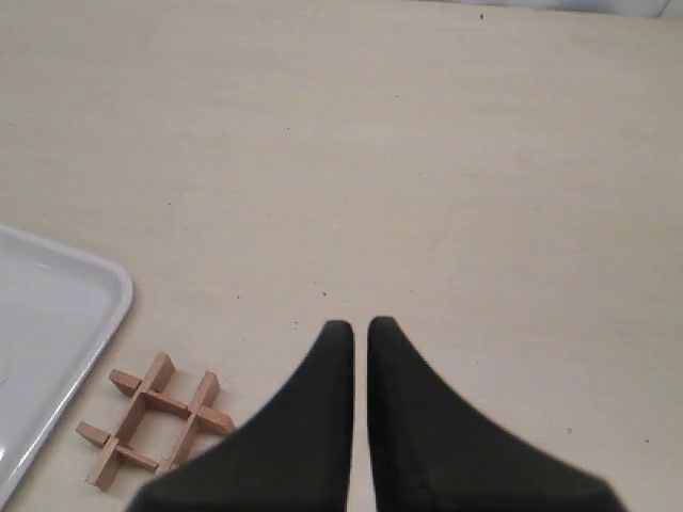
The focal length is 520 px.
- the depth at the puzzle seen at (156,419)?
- 31.6 cm or so.
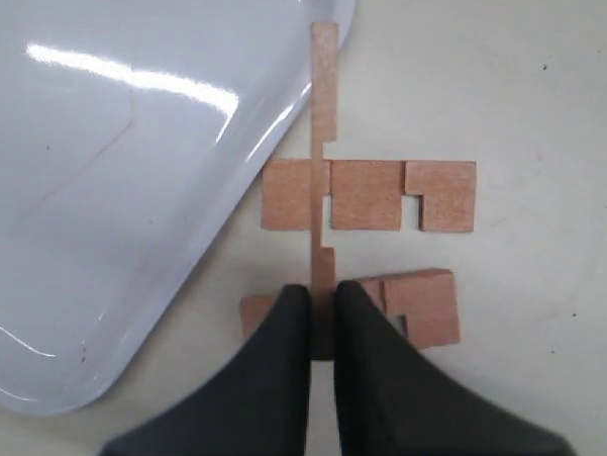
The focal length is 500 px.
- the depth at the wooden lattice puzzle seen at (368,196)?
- 17.9 cm or so.
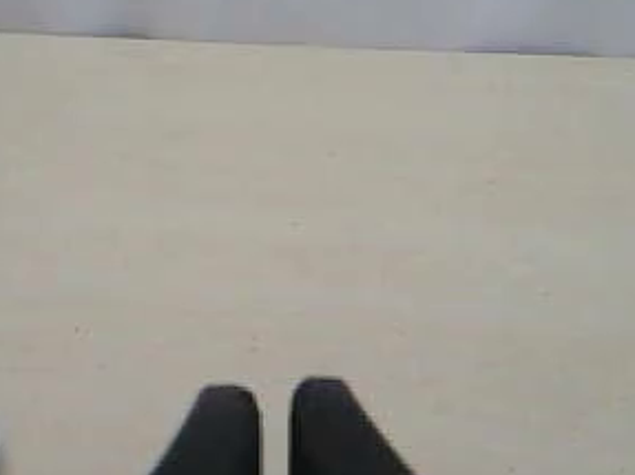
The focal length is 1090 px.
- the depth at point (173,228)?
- 52.2 cm or so.
